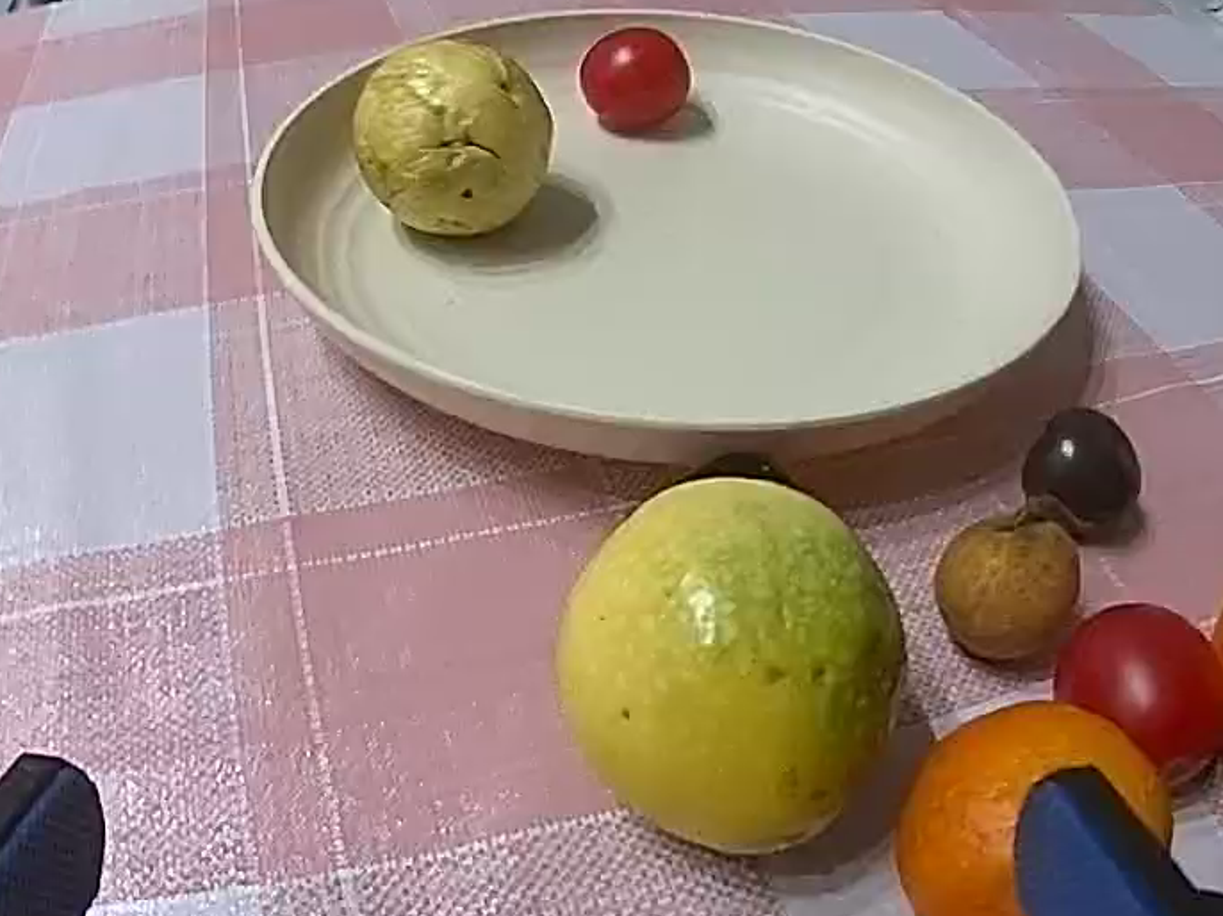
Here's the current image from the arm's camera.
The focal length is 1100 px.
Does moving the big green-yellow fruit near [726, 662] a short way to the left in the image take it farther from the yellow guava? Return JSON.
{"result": "no"}
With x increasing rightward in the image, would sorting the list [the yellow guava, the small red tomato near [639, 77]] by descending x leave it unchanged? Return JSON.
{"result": "no"}
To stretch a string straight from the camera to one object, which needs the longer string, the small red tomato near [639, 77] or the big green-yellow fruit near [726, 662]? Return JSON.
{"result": "the small red tomato"}
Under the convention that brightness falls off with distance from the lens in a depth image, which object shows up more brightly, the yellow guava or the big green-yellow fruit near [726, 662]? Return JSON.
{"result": "the big green-yellow fruit"}
